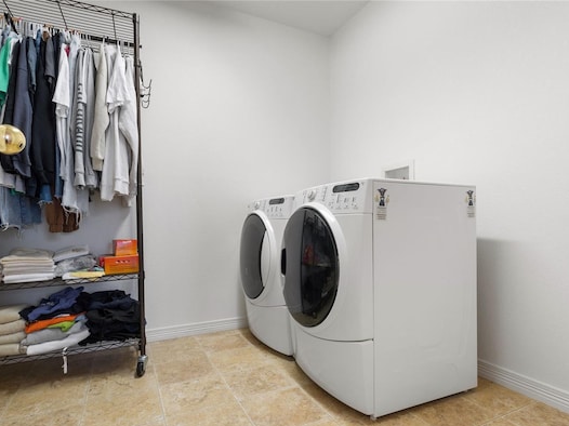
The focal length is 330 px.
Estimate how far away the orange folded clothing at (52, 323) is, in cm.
163.2
